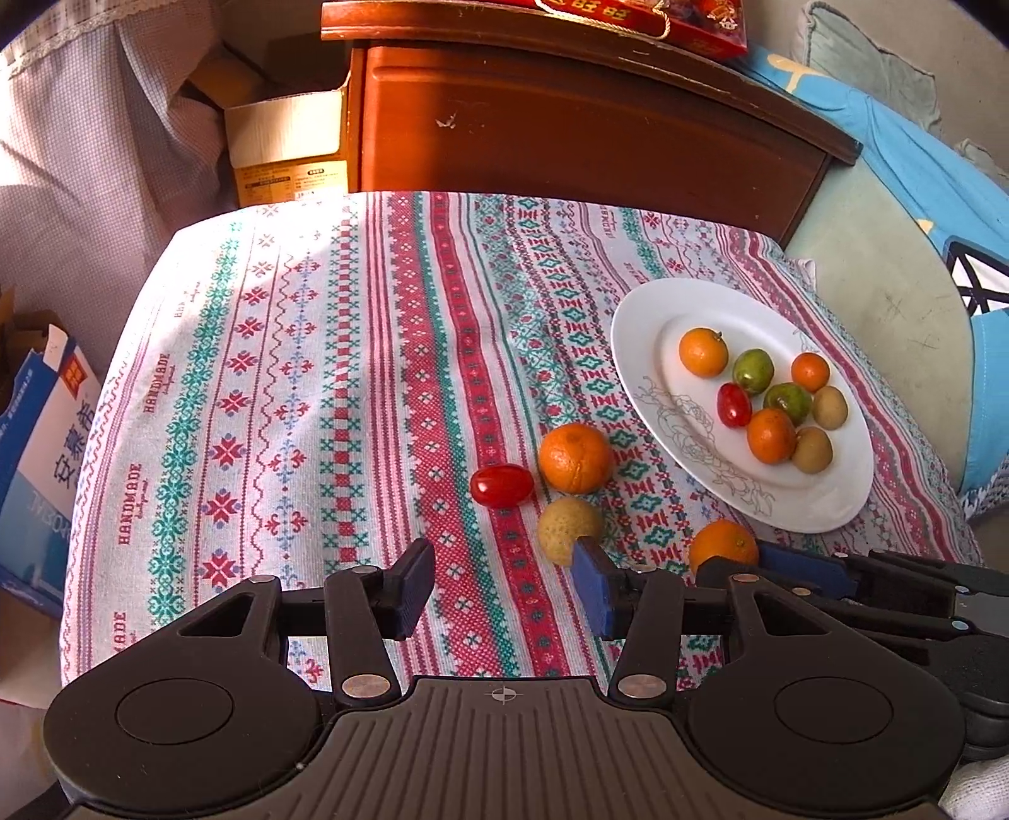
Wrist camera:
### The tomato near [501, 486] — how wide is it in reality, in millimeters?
Around 18 millimeters, I'd say.

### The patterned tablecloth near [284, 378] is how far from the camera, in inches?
Approximately 8.5 inches.

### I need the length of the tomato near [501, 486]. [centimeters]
around 2.7 centimeters

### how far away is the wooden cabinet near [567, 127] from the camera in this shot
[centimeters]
About 30.2 centimeters.

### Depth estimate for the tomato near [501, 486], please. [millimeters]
The depth is 191 millimeters.

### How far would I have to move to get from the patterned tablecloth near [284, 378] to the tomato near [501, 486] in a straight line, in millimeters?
Roughly 122 millimeters.

